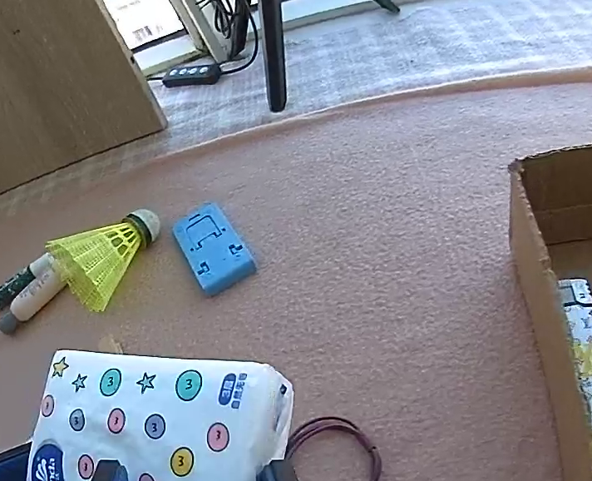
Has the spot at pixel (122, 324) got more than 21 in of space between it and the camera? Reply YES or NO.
NO
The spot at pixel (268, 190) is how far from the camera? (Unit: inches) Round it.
~14 in
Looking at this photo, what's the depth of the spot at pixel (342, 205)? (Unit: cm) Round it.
~34 cm
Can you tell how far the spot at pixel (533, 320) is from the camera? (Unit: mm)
~237 mm
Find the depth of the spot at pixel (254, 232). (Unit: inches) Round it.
~13 in
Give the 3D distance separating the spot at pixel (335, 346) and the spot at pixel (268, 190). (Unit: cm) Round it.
~14 cm
